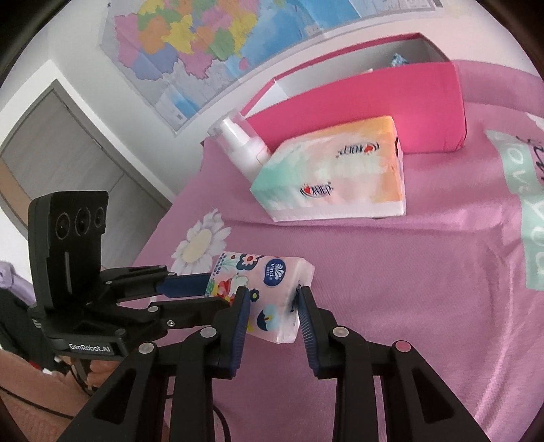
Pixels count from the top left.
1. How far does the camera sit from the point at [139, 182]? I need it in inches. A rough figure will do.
47 in.
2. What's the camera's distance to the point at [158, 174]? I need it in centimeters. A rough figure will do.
121 cm.
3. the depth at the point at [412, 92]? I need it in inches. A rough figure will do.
4 in.
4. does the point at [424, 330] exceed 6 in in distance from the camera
Nope.
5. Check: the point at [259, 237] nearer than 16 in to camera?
Yep.
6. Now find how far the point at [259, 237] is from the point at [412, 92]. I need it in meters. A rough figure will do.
0.21 m.
